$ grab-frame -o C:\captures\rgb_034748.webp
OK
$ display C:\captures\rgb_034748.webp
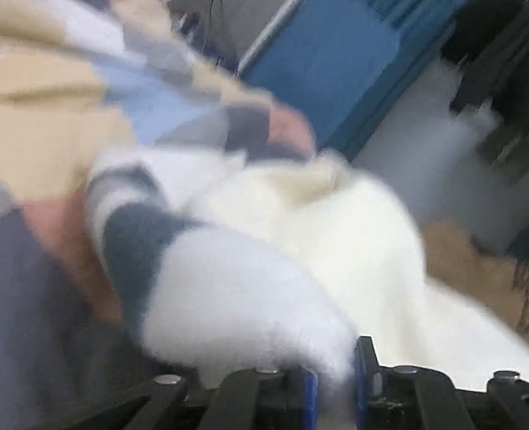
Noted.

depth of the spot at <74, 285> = 0.27 m.
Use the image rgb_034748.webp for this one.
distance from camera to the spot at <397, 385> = 0.10 m.
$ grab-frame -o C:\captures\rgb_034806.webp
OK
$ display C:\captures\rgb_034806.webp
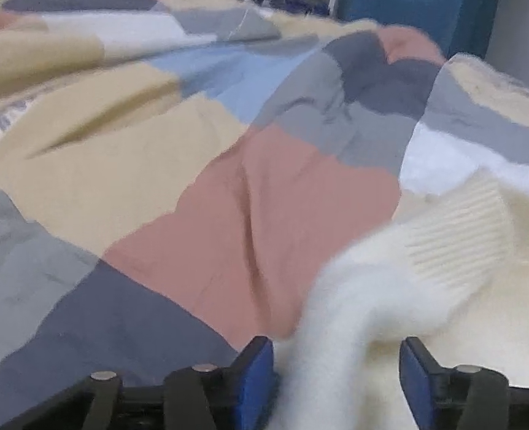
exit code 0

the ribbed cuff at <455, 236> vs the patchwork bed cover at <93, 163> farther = The patchwork bed cover.
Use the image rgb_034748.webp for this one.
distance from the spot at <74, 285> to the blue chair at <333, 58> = 1.44 m.
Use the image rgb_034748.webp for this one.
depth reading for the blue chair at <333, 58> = 1.53 m.
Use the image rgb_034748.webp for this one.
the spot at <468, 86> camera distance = 1.43 m.
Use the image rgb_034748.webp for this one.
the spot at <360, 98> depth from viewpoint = 1.55 m.
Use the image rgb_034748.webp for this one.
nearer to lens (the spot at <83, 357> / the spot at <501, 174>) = The spot at <83, 357>.
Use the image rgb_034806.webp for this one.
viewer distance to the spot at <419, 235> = 0.21 m.
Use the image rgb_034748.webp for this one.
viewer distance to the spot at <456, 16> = 1.80 m.
